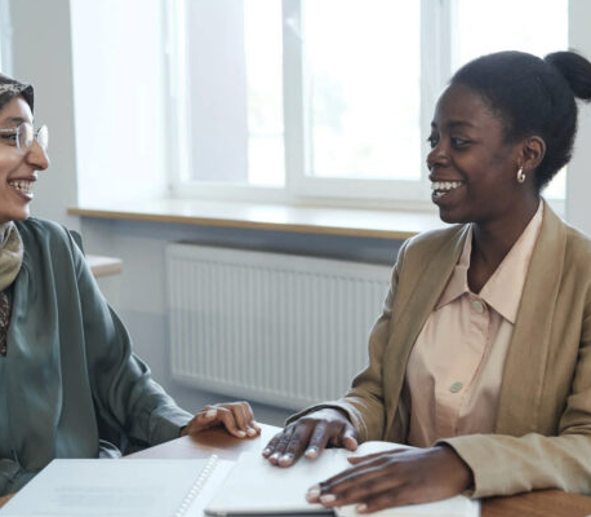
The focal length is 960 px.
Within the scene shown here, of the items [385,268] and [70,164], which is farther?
[70,164]

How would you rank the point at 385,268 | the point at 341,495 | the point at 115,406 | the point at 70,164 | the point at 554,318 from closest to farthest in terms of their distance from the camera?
the point at 341,495 < the point at 554,318 < the point at 115,406 < the point at 385,268 < the point at 70,164

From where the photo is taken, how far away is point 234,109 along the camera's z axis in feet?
13.1

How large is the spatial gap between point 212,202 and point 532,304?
2.71 m

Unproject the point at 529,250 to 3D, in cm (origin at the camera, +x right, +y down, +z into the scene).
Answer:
(39, -1, 157)

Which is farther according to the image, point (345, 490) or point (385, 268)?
point (385, 268)

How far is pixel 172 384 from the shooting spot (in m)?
4.08

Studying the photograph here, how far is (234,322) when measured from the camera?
3.66m

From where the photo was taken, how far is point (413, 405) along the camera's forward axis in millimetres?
1614

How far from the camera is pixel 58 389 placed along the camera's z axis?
64.1 inches

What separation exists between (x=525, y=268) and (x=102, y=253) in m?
2.85

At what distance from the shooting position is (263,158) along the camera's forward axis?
392 cm

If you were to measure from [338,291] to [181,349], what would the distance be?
874mm

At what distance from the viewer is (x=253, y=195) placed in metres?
3.97

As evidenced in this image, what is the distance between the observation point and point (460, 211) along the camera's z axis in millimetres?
1587

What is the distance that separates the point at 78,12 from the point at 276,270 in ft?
4.57

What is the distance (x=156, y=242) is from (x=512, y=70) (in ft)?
8.46

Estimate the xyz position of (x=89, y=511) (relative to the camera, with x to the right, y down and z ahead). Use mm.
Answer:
(-235, 288, 1110)

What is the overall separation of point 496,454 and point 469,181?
1.83ft

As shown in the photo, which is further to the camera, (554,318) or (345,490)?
(554,318)

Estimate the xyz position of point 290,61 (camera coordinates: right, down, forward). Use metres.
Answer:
(-0.02, -0.76, 3.68)

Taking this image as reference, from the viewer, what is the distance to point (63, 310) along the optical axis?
169 centimetres

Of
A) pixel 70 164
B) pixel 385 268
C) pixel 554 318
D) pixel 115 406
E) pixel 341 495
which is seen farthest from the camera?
pixel 70 164
